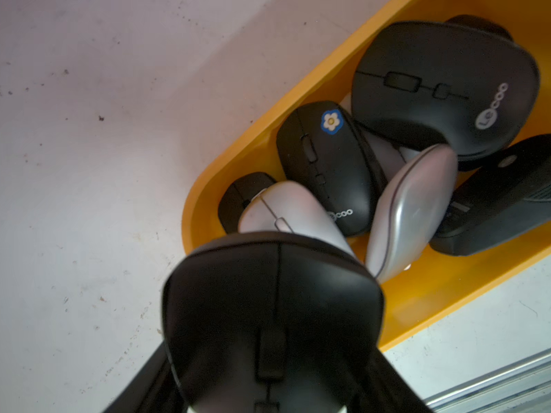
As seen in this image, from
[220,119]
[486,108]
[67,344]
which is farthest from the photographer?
[67,344]

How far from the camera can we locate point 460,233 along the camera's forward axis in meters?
0.159

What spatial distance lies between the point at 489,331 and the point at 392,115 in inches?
10.35

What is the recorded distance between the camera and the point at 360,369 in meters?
0.067

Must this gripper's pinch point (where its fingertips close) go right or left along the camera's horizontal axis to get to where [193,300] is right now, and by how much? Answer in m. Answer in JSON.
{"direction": "left", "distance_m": 0.018}

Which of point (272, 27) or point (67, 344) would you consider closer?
point (272, 27)

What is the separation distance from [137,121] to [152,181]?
0.044 metres

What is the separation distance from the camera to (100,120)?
0.552 ft

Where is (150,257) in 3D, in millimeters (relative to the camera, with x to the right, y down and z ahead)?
(-114, 43, 206)

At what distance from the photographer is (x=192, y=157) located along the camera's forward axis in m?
0.180

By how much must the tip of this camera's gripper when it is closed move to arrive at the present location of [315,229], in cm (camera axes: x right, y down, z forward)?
(2.8, -3.6, 4.8)

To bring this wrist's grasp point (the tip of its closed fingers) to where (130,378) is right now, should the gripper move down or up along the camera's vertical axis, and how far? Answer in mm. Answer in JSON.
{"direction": "down", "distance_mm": 129}

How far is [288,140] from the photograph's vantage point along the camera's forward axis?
0.157 m

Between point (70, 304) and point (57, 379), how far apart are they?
0.103 metres

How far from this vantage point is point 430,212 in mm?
140

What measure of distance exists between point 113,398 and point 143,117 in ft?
0.971

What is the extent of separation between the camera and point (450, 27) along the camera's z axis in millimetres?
119

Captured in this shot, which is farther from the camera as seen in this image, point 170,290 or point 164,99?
point 164,99

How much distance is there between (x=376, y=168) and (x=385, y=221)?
0.102 feet

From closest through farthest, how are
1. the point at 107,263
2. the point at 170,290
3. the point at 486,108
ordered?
the point at 170,290, the point at 486,108, the point at 107,263

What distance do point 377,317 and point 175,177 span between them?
0.170m

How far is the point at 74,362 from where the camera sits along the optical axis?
0.241 metres

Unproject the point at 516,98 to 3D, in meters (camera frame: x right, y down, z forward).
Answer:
(0.119, -0.050, 0.119)

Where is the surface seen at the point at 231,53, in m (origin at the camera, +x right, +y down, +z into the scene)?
(-0.031, -0.100, 0.159)

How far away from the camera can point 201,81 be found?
0.537ft

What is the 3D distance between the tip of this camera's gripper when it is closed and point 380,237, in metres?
0.088

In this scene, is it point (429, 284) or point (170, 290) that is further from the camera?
point (429, 284)
